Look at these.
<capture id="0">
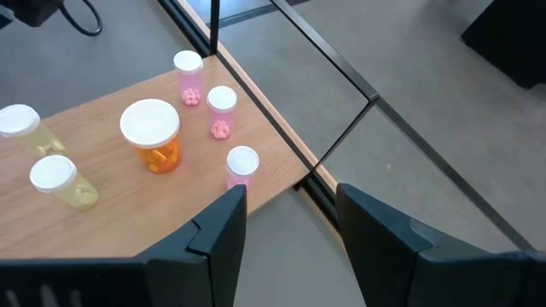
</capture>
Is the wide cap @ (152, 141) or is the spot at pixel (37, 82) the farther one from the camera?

the spot at pixel (37, 82)

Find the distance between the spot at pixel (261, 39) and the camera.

134.0cm

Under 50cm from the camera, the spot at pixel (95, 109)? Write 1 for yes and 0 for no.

1

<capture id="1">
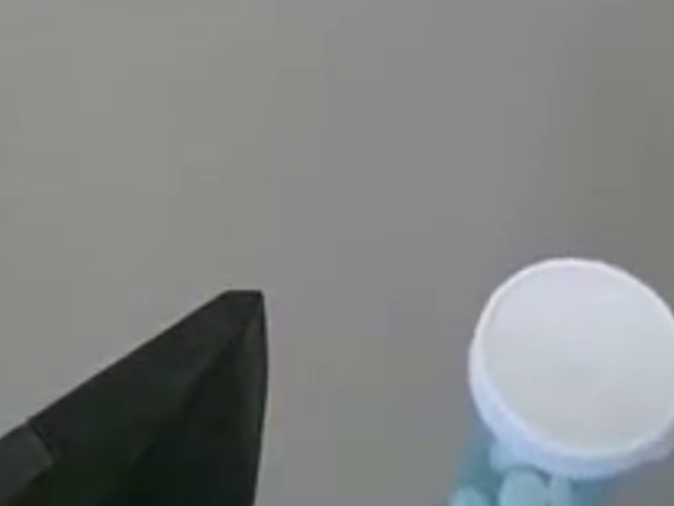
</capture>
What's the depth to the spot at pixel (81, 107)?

22.2cm

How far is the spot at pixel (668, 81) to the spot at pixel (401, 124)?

6.4cm

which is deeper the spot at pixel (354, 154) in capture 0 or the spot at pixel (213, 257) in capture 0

the spot at pixel (354, 154) in capture 0

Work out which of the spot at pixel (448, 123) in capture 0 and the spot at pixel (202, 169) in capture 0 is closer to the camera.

the spot at pixel (202, 169) in capture 0

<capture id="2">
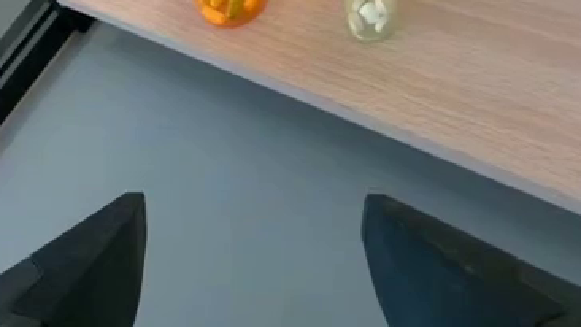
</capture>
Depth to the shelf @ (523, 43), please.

23.2cm

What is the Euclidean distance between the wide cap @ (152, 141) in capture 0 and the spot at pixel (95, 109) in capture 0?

12.5cm

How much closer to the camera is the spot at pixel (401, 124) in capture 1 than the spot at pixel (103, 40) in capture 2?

11.3cm

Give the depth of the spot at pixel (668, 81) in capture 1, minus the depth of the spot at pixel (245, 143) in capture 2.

-5.5cm

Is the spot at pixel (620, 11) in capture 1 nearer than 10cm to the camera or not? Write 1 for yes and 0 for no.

0

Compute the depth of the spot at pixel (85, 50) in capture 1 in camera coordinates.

23.0cm

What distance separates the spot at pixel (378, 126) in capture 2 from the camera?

23.3cm

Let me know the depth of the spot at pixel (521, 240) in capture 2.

24.7cm

